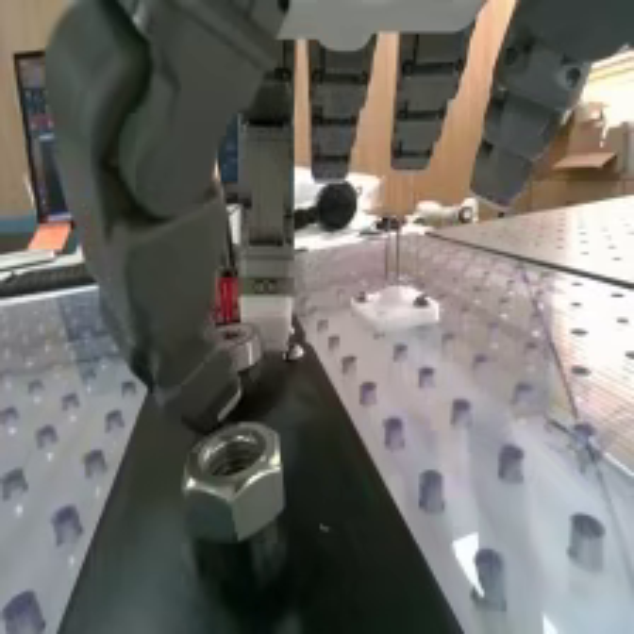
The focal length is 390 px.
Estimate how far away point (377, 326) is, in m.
0.195
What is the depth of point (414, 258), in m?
0.334
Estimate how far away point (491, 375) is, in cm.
14.7
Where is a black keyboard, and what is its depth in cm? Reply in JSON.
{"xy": [58, 278], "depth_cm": 80.0}
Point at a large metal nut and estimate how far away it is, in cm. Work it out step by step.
Location: (233, 479)
Endpoints: (185, 482), (281, 482)
Span in the image = 281 - 185 = 96 px
True span ≈ 1.8 cm
Depth = focal length × true span / span in the image = 390 × 1.8 / 96 = 7.3 cm
